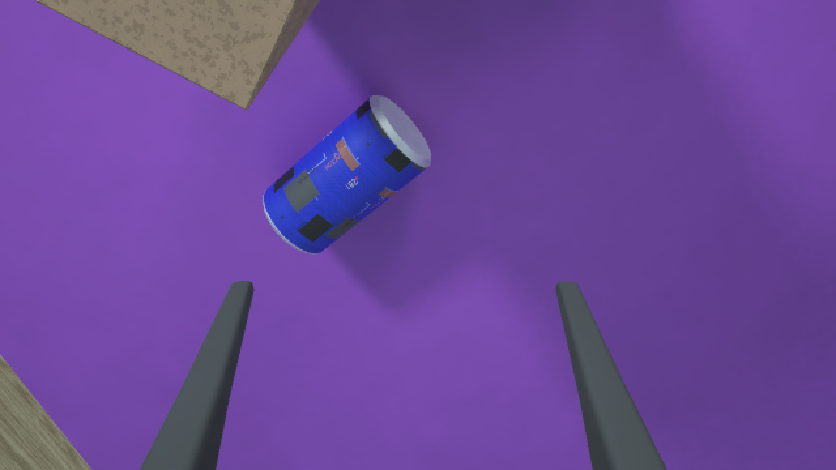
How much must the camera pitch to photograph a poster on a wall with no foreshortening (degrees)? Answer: about 58 degrees
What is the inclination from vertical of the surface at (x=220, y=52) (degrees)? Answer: about 90 degrees
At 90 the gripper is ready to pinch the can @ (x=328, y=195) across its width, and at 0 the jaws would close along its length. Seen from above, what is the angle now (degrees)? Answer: about 42 degrees
